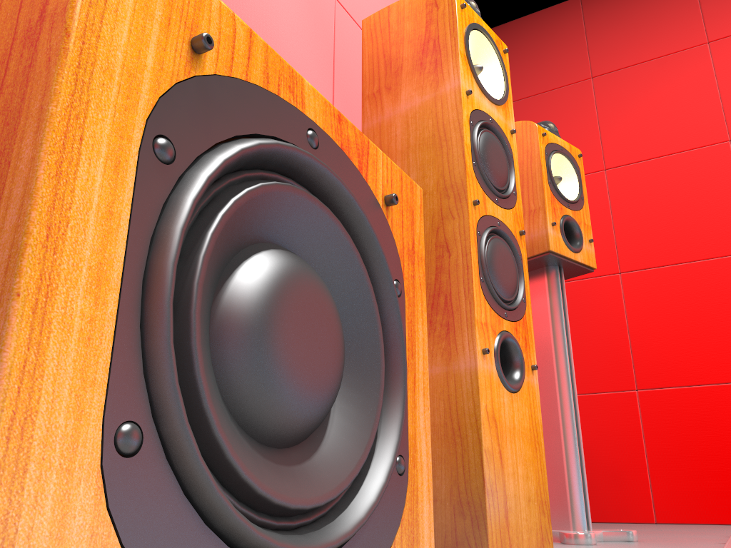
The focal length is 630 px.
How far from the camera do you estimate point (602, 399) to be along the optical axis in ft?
8.52

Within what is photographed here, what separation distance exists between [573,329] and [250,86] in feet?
8.47

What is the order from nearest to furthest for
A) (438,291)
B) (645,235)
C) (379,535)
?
(379,535) → (438,291) → (645,235)

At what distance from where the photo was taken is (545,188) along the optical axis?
1559 mm

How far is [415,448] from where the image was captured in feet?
1.58

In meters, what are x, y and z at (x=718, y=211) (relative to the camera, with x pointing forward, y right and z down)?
(2.59, 1.44, -0.26)

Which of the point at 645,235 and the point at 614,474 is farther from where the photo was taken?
the point at 645,235

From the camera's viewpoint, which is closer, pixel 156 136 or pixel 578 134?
pixel 156 136

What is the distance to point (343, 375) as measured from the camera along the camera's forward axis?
439mm

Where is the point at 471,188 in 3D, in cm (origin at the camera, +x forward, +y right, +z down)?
(105, 18, -14)

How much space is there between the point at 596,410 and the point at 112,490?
2617 millimetres

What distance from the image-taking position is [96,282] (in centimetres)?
26

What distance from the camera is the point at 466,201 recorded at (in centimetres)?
103

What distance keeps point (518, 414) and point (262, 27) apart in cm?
108

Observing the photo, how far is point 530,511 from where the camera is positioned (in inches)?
38.0

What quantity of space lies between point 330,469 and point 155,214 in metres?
0.19

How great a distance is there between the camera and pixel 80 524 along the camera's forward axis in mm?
233

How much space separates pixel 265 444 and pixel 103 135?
19 cm

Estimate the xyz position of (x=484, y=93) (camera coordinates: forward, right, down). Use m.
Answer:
(1.17, 0.22, -0.33)

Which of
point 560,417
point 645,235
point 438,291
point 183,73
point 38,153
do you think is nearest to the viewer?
point 38,153

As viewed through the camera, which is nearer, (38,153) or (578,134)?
(38,153)

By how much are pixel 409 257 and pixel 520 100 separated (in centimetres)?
291

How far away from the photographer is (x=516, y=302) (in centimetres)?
108
